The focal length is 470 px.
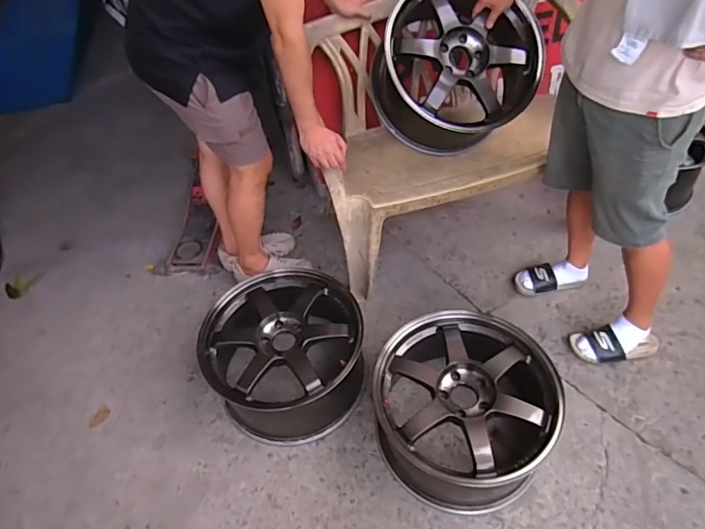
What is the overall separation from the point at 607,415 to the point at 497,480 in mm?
515

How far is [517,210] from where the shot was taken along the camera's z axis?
2.028m

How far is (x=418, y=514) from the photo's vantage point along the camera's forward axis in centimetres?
129.2

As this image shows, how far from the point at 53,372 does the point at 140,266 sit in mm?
516

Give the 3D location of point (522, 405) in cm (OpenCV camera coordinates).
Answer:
(48.3, 40.2, 134.7)

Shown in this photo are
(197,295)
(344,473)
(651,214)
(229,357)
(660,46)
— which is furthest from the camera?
(197,295)

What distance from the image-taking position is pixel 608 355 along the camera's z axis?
152.4 cm

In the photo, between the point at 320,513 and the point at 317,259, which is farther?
the point at 317,259

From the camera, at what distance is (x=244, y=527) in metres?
1.306

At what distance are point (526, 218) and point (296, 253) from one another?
98.4cm

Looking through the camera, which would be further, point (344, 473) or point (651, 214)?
point (344, 473)

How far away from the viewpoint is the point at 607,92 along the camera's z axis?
1144 mm

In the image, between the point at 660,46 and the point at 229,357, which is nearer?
the point at 660,46

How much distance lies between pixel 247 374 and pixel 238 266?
0.628 meters

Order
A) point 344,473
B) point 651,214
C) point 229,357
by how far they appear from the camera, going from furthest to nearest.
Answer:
1. point 229,357
2. point 344,473
3. point 651,214

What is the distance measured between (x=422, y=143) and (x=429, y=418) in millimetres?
929

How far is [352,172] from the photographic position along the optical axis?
1714mm

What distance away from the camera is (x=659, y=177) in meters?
1.140

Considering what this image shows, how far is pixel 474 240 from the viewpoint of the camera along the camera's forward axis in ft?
6.367

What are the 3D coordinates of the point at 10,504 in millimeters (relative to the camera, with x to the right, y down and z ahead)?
(-1029, 720, 1424)

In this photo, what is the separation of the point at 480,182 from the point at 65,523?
1.625m

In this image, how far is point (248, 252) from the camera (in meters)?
1.772

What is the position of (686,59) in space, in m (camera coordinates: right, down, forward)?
(0.702, -0.431, 0.995)
